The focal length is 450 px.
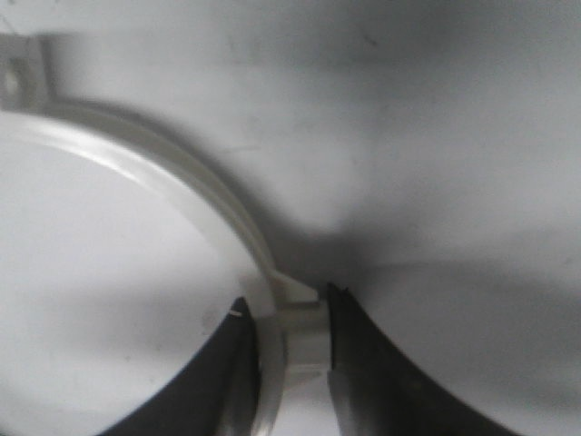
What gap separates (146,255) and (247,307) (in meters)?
0.04

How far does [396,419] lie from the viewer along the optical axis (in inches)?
2.56

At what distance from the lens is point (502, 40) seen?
0.11 meters

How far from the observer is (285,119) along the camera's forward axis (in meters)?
0.11

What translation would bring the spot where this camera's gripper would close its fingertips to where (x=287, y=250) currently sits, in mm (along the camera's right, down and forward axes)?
(-3, -20, 7)

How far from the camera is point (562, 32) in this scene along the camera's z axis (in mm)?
106

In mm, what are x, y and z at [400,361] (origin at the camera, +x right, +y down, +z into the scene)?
(20, 28, 81)

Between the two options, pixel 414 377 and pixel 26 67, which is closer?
pixel 414 377

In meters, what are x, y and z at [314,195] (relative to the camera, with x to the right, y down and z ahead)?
(0.007, -0.003, 0.119)

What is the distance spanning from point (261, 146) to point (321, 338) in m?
0.05

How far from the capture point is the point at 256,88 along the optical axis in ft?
0.36

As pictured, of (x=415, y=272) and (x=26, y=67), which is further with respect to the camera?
(x=415, y=272)

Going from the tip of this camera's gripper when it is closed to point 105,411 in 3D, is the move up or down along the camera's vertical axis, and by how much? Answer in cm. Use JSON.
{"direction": "down", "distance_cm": 3.1}

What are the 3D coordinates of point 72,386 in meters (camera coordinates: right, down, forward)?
(-0.066, 0.055, 0.138)

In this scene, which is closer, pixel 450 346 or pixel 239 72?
pixel 239 72

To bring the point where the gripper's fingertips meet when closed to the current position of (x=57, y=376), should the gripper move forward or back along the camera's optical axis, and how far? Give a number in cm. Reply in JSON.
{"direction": "forward", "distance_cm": 2.0}

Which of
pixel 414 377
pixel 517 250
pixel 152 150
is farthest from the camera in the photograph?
pixel 517 250

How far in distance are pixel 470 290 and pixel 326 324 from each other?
0.04 m

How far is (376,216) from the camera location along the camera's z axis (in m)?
0.12

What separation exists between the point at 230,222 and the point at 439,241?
5.8 cm

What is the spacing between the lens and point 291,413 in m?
0.14

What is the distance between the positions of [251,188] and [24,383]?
94 mm

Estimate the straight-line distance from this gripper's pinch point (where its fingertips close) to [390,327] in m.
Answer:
0.03

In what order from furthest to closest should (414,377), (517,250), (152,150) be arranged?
(517,250) → (152,150) → (414,377)

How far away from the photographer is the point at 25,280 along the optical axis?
0.13 metres

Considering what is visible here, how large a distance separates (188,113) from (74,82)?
0.03 metres

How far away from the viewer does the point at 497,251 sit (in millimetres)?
122
